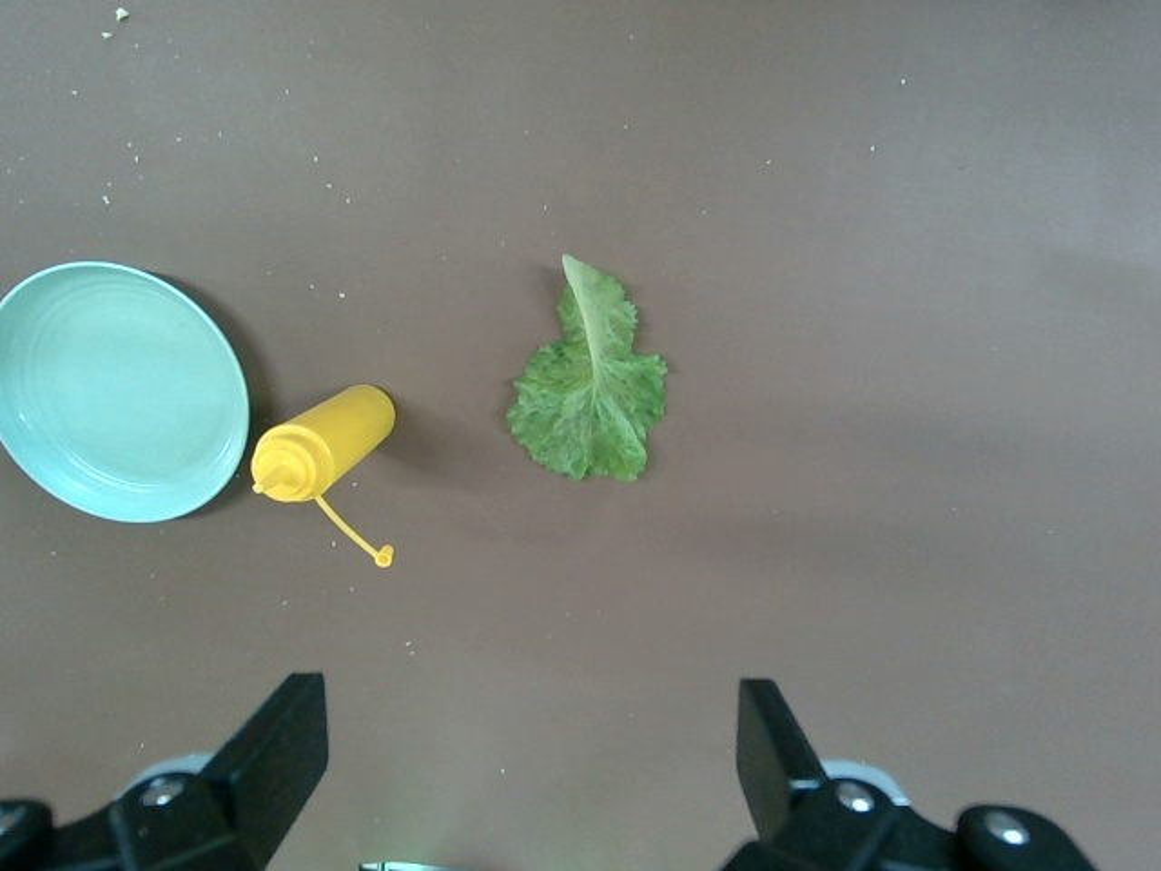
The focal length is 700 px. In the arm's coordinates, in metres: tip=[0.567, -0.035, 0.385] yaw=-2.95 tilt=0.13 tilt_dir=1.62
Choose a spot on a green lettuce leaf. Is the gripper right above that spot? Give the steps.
Green lettuce leaf: at (592, 381)
Going straight down, the gripper lands at: (574, 398)
Offset right in the image: about 0.013 m
Offset up in the image: about 0.012 m
Image right, in the arm's axes = (cos(yaw), sin(yaw)) = (cos(-2.95), sin(-2.95)) = (-0.982, -0.190)
Image up, in the arm's axes = (-sin(yaw), cos(yaw)) = (0.190, -0.982)
Move = offset right * image right + offset up * image up = 0.013 * (-0.982, -0.190) + 0.012 * (0.190, -0.982) = (-0.010, -0.014) m
Goal = tip + move = (0.567, -0.035) + (-0.010, -0.014) = (0.557, -0.049) m
Length of the move = sqrt((-0.010)^2 + (-0.014)^2) = 0.017 m
Lined up (within 0.02 m)? 0.017 < 0.02, so yes
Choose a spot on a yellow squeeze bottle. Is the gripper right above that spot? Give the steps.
Yellow squeeze bottle: at (327, 441)
Going straight down, the gripper lands at: (574, 398)
Offset right in the image: about -0.144 m
Offset up in the image: about -0.004 m
Image right, in the arm's axes = (cos(yaw), sin(yaw)) = (cos(-2.95), sin(-2.95)) = (-0.982, -0.190)
Image up, in the arm's axes = (-sin(yaw), cos(yaw)) = (0.190, -0.982)
Move = offset right * image right + offset up * image up = -0.144 * (-0.982, -0.190) + (-0.004) * (0.190, -0.982) = (0.141, 0.031) m
Goal = tip + move = (0.567, -0.035) + (0.141, 0.031) = (0.708, -0.004) m
Length of the move = sqrt(0.141^2 + 0.031^2) = 0.144 m
Lined up (within 0.02 m)? 0.144 >= 0.02, so no
